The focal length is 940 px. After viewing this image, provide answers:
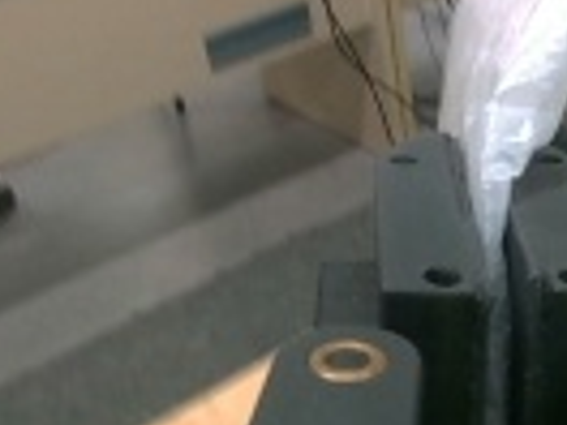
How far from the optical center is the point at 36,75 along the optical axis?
1.487m

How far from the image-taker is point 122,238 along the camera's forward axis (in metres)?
1.867

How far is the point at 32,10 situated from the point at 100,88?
17.1cm

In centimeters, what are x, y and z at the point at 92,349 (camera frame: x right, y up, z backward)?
(-30.7, -22.3, -157.9)

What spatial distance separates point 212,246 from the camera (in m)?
1.785

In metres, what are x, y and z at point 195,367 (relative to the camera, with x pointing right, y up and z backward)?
(-0.132, -0.239, -1.492)

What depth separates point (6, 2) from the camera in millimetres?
1416

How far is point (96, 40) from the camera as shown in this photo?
1.511 m

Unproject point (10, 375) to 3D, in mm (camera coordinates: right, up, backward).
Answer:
(-433, -260, -1564)

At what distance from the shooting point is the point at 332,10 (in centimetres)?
169.5

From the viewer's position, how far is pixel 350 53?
1760mm

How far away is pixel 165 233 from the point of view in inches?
73.20

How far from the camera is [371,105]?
6.329ft
